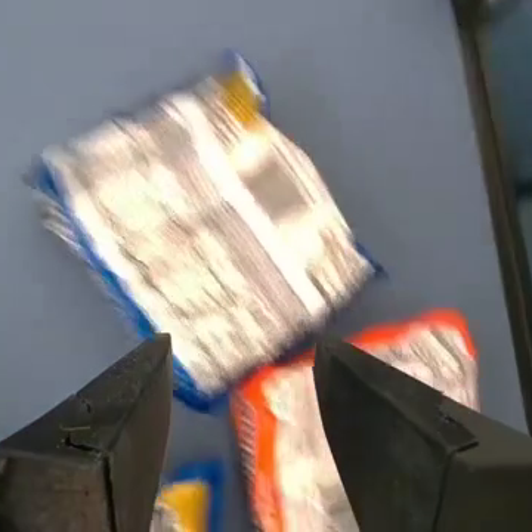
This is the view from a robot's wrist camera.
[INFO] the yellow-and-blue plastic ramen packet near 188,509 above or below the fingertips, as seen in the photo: below
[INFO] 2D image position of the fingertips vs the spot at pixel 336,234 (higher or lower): lower
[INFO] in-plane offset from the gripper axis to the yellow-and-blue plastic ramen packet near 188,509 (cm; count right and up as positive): -1.5, -9.0
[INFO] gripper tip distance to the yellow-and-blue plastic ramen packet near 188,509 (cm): 10.0
